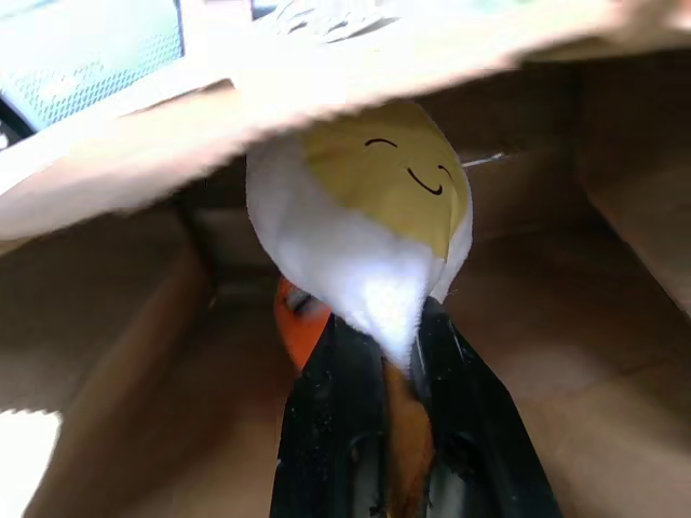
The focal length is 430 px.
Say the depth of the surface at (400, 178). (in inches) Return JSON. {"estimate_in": 3.2}
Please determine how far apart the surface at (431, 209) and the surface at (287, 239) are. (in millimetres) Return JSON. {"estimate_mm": 28}
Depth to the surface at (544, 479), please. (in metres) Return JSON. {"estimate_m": 0.057}
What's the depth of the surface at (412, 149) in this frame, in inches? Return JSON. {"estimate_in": 3.5}
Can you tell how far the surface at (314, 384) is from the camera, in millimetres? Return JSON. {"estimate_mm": 68}
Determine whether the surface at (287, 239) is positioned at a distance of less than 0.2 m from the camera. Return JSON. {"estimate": true}
